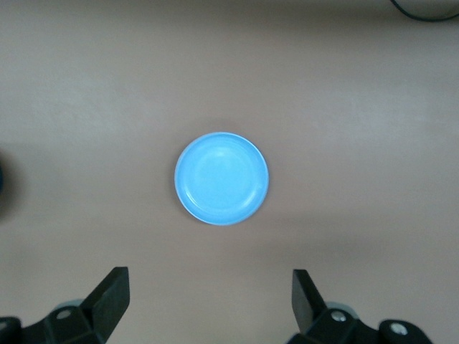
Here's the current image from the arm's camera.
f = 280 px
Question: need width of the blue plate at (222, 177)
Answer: 20.1 centimetres

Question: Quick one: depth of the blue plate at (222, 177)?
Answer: 60.4 centimetres

